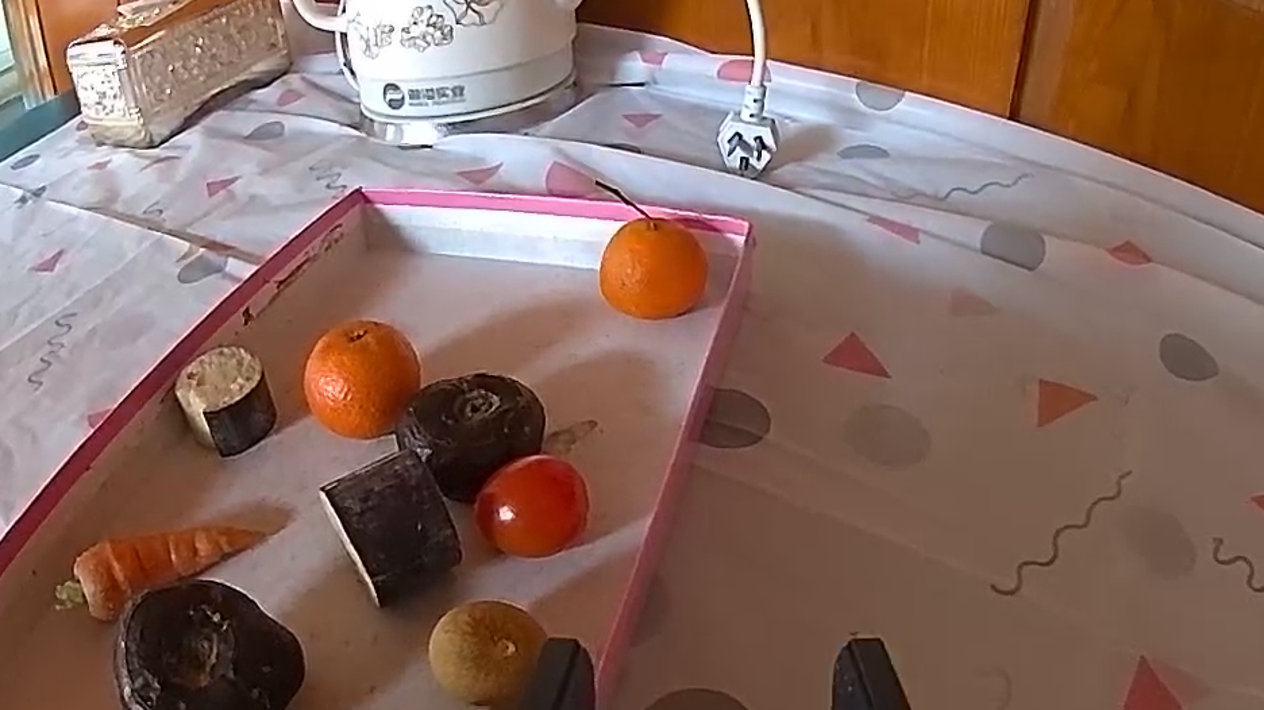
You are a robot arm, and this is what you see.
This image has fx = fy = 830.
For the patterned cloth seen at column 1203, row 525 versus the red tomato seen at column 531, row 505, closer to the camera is the red tomato.
